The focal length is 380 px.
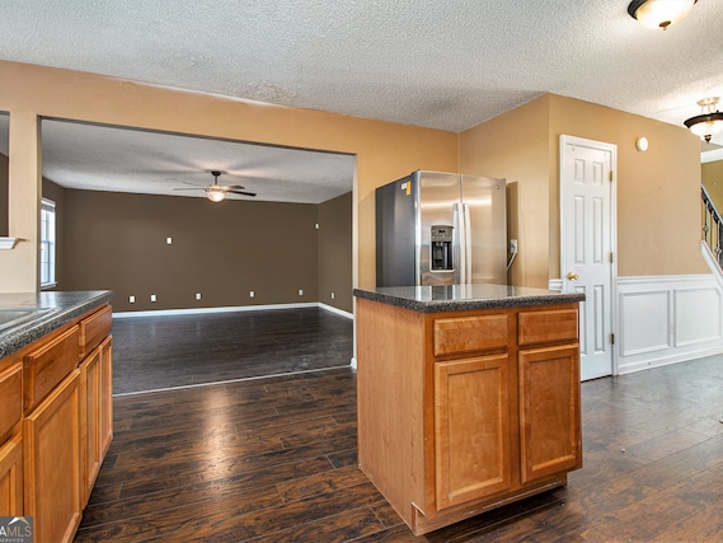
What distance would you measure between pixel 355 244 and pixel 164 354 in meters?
2.64

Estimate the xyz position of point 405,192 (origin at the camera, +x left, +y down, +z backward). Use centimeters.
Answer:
(-39, -69, -331)

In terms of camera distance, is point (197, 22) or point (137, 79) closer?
point (197, 22)

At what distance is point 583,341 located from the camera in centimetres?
327

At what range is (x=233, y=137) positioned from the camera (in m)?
3.28

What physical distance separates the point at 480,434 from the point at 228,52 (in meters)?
2.74

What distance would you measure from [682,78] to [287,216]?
704 centimetres

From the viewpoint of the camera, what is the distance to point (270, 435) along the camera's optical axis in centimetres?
232

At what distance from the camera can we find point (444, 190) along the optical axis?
3211 mm

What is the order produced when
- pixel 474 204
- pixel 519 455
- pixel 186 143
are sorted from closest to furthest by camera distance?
pixel 519 455, pixel 474 204, pixel 186 143

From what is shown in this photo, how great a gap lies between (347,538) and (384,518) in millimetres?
191

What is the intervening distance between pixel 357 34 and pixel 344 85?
712 mm

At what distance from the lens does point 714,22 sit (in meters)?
2.24

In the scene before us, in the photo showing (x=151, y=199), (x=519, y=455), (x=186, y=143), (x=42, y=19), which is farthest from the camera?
(x=151, y=199)

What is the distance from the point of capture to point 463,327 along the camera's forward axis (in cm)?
146

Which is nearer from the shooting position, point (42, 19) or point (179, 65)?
point (42, 19)

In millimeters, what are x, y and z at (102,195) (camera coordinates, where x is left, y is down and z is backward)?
(4964, -1461, -7158)

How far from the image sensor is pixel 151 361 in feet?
13.4

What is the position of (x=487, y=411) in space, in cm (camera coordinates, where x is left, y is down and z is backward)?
(-51, 56, -152)

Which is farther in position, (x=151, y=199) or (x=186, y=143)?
(x=151, y=199)

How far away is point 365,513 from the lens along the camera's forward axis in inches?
62.9

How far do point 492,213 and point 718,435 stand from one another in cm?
210

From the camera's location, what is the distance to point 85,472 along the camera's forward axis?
151cm
